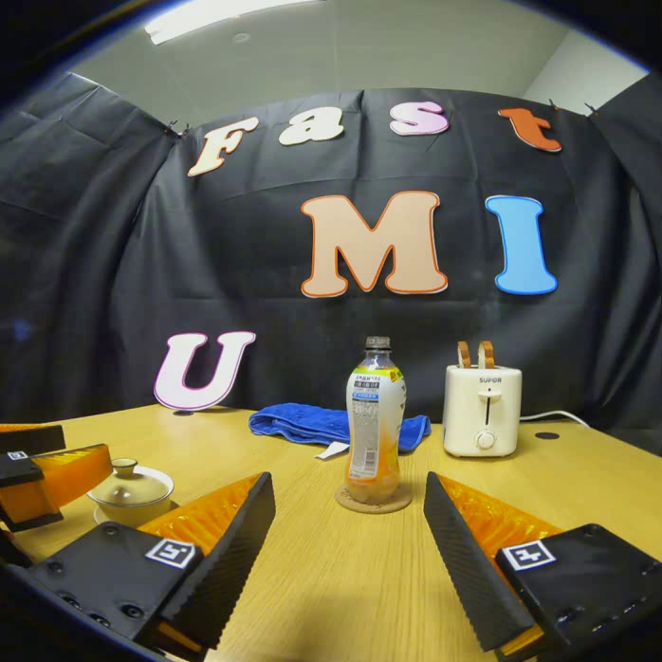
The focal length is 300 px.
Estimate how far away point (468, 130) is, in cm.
67.4
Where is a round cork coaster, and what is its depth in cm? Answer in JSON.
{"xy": [400, 496], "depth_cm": 34.3}
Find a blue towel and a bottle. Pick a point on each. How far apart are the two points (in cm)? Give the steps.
Blue towel: pixel (303, 423), depth ~ 60.6 cm
Bottle: pixel (376, 396), depth ~ 31.0 cm
Difference across the image ~ 17.7 cm
Depth difference = 60.6 - 31.0 = 29.6 cm
Straight-line distance = sqrt(difference across the image**2 + depth difference**2) = sqrt(17.7**2 + 29.6**2) = 34.5 cm
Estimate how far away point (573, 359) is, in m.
0.67
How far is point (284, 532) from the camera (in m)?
0.25
